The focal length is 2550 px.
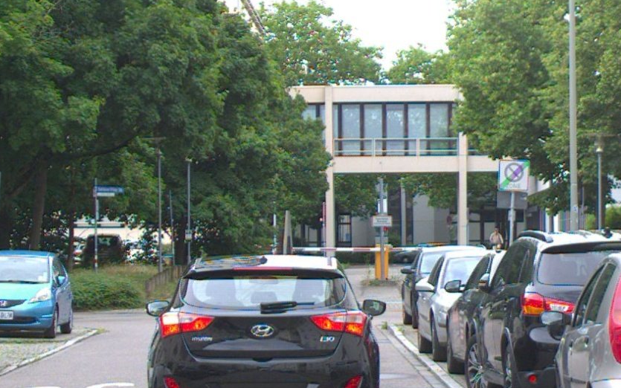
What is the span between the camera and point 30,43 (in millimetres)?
62746

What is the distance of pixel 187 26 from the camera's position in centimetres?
6783

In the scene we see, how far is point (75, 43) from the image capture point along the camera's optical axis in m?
67.3

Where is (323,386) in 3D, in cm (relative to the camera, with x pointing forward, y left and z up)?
(1862, -9, -140)

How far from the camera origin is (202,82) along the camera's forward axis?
6932cm

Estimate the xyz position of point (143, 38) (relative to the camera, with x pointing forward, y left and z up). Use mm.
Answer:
(67538, 4409, 4086)

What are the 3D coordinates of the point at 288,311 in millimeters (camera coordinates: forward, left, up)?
(18699, 161, -858)

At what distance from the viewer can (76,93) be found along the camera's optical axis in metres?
65.5

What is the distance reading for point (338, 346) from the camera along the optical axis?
18.8 metres

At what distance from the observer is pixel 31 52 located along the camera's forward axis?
206 ft

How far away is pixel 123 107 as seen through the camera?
67.9m

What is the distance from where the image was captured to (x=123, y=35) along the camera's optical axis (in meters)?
68.6
